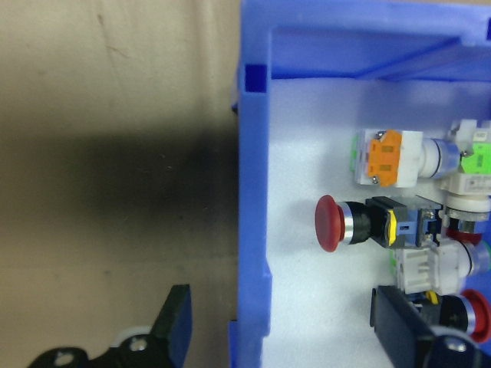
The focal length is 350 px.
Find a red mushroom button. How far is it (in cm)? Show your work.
Location: (330, 224)
Edge pixels: (327, 195), (332, 251)
Apparent size = sqrt((332 - 327)^2 + (251 - 195)^2) = 56 px
Physical size ≈ 4.1 cm
Distance from the camera = focal length * physical size / apparent size = 350 * 4.1 / 56 = 25.6 cm
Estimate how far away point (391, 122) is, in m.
0.28
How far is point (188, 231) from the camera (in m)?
0.28
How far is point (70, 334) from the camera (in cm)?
28.9
